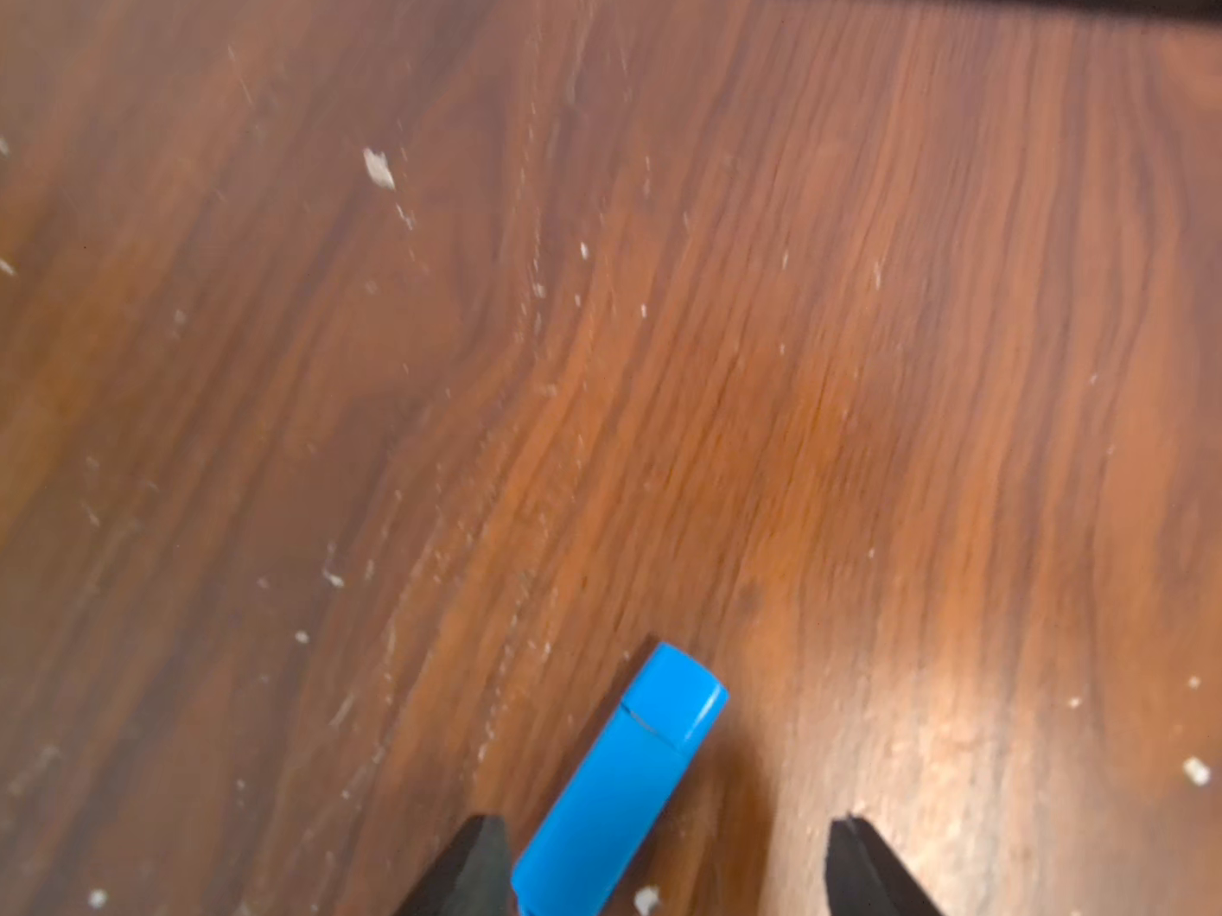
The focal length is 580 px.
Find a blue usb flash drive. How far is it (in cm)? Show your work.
Location: (604, 813)
Edge pixels: (575, 773), (653, 821)
Span in the image = √((653 − 575)² + (821 − 773)²) = 92 px
Real span ≈ 1.7 cm
Distance = focal length × real span / span in the image = 580 × 1.7 / 92 = 10.7 cm
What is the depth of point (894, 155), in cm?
14.8
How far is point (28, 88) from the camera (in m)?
0.14
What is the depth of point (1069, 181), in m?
0.15
